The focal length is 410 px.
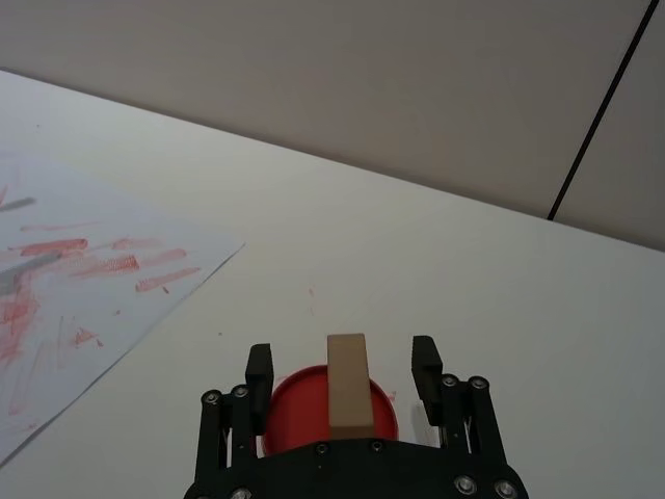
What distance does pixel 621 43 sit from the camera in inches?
11.40

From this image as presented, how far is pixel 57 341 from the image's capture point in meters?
0.232

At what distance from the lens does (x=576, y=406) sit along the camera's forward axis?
22.4cm

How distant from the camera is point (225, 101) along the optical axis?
0.439 m

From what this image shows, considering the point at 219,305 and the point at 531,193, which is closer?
the point at 219,305

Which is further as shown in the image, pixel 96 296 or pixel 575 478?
pixel 96 296

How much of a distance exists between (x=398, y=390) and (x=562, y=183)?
249 millimetres

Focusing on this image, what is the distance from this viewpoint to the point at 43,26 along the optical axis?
48.0 centimetres

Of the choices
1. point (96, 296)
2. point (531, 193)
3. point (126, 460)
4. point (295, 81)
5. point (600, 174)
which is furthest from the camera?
point (295, 81)

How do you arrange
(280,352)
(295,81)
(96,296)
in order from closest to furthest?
(280,352)
(96,296)
(295,81)

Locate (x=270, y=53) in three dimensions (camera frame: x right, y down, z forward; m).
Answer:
(-0.062, -0.189, 0.392)

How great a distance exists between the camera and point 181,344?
237 millimetres

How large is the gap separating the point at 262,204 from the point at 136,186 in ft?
0.372

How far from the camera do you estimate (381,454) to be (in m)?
0.107

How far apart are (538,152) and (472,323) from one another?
0.582 feet

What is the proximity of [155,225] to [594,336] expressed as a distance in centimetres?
32.4

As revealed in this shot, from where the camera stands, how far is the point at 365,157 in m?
0.412

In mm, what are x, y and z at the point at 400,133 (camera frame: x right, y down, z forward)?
(62, -110, 386)

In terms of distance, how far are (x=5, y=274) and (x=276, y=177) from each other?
8.57 inches

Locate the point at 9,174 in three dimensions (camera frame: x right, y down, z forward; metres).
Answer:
(-0.288, -0.067, 0.359)

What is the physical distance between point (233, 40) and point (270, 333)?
30.4 cm

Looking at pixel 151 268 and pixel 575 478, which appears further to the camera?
pixel 151 268

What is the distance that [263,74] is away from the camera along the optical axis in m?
0.406
